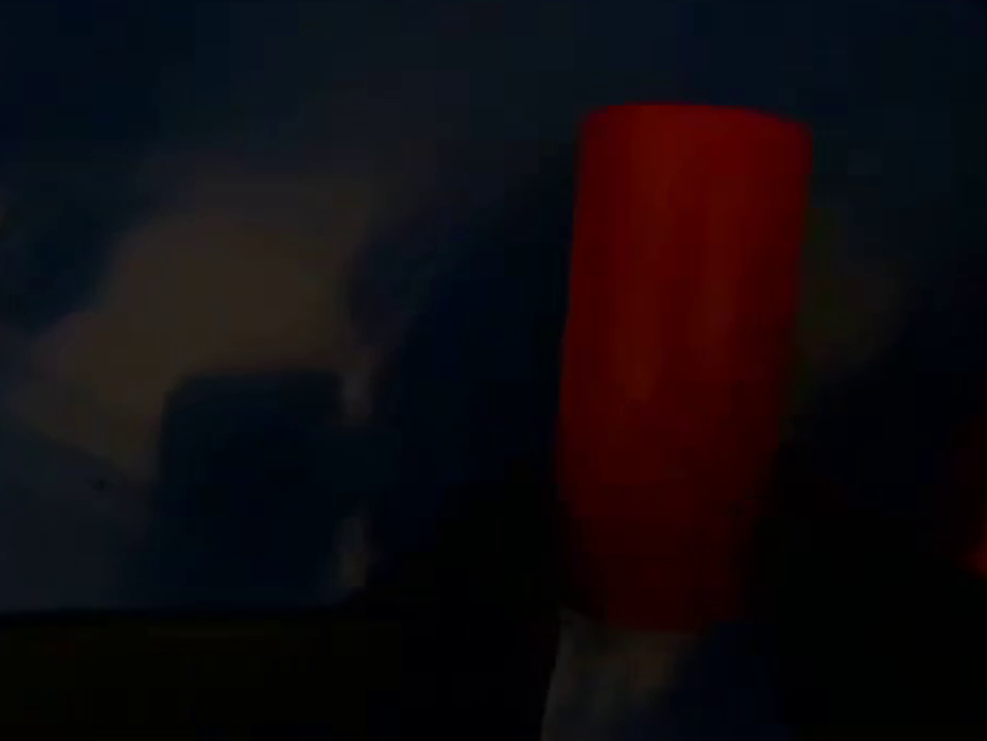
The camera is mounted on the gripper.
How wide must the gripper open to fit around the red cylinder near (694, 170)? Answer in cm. Best guess: 3.1 centimeters.
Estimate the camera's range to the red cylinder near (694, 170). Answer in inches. I'd say 3.3 inches.
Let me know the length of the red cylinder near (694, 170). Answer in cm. Somewhere around 6.6 centimeters.
